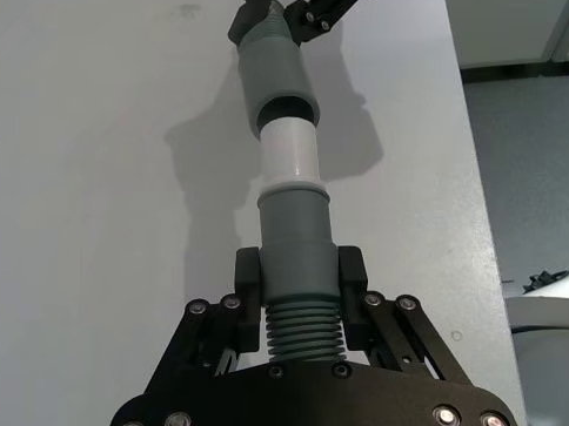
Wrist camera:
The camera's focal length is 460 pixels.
Q: If you measured from the camera, would point (347,109) or point (563,358) be closer?
A: point (347,109)
Q: the depth at point (506,425)?
A: approx. 10.5 centimeters
Q: What's the distance from my viewpoint to point (417,29)?
A: approx. 35.3 centimeters
Q: Determine whether point (476,28) is located at a distance greater than 60 centimeters from the camera. Yes or no?
A: yes
Q: In this picture, how far from the camera is point (290,106)?
A: approx. 19.5 centimeters
Q: Let me know the depth of point (54,34).
A: approx. 39.4 centimeters
